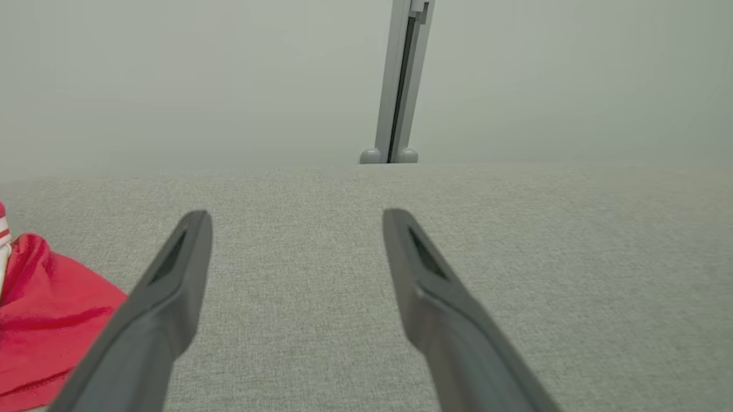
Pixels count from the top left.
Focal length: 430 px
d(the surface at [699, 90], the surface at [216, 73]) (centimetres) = 94.1
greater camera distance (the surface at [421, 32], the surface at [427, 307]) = surface at [421, 32]
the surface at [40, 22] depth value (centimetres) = 59.8
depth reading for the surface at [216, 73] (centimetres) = 70.5
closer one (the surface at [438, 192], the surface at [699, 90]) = surface at [438, 192]
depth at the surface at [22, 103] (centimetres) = 65.2
